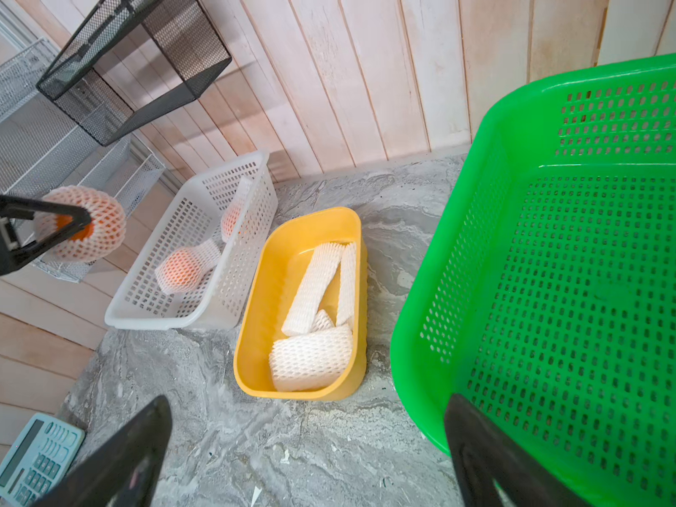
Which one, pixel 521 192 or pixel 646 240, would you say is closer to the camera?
pixel 646 240

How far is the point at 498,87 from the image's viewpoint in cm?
42.4

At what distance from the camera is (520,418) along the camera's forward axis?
262mm

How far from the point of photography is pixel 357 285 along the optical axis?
33.1 cm

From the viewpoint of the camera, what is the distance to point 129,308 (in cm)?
48.9

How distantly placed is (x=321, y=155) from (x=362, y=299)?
367 millimetres

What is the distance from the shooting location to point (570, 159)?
1.192 feet

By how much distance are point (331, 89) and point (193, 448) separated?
0.563m

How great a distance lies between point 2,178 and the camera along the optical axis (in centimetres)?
46.9

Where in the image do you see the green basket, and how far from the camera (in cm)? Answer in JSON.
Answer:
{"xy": [461, 210], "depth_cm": 29.4}

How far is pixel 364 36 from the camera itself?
41.9 cm

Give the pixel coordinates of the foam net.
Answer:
(110, 210)

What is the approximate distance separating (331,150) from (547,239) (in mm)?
398

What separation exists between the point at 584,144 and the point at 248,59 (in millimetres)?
499

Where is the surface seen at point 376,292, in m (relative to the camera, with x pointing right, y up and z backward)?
(0.049, -0.050, -0.395)

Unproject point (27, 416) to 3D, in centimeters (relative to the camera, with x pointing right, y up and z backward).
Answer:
(-65.7, -32.3, -53.7)

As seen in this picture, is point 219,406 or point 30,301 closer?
point 219,406

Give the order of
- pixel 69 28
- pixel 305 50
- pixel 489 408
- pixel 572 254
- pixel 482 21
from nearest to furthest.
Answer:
pixel 489 408 → pixel 572 254 → pixel 482 21 → pixel 305 50 → pixel 69 28

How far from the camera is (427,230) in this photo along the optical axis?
41.5cm
